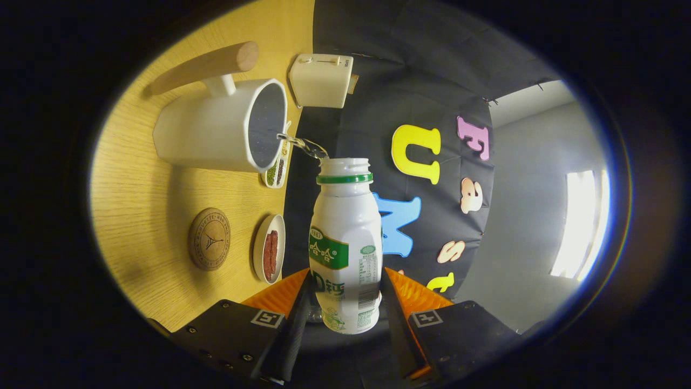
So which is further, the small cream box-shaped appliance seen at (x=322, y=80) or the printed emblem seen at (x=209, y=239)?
the small cream box-shaped appliance
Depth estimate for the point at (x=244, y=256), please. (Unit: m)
0.301 m
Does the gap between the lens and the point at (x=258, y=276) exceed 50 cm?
no
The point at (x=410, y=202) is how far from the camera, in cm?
87.3 cm
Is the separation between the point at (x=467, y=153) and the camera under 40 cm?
no
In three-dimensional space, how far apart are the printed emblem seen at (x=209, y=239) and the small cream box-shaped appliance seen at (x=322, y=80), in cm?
54.2 cm
